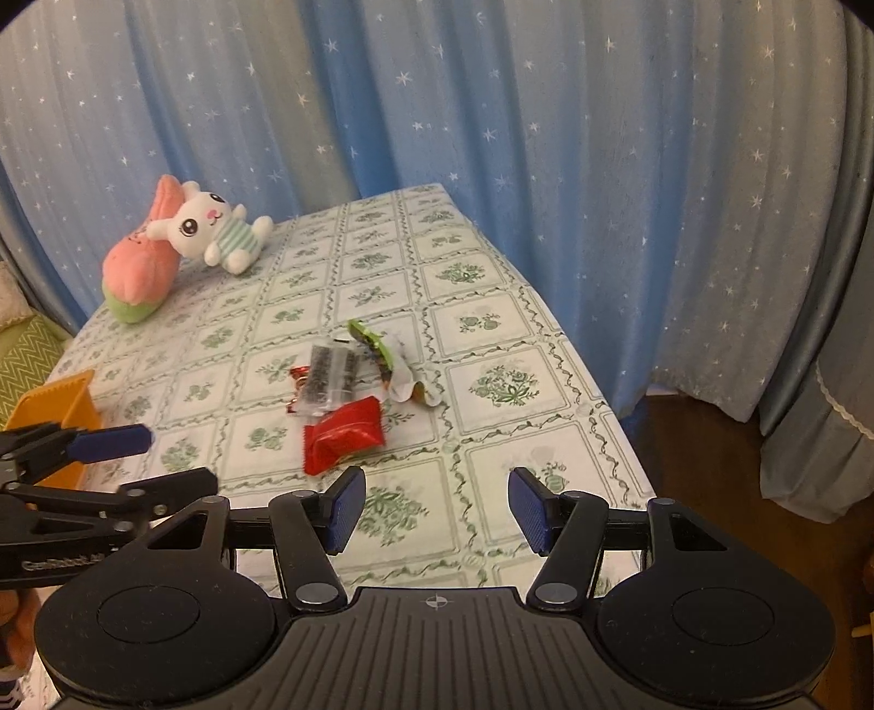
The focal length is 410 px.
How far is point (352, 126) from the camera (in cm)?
67.8
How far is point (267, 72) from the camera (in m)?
0.546
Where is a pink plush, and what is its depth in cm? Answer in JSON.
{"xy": [141, 267], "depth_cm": 47.9}
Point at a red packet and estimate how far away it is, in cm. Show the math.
Location: (350, 430)
Edge pixels: (304, 451), (380, 417)
Span in the image = √((380 − 304)² + (451 − 417)²) = 83 px
True span ≈ 6.1 cm
Distance from the camera = focal length × true span ÷ span in the image = 410 × 6.1 ÷ 83 = 30.1 cm
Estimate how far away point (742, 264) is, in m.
0.785
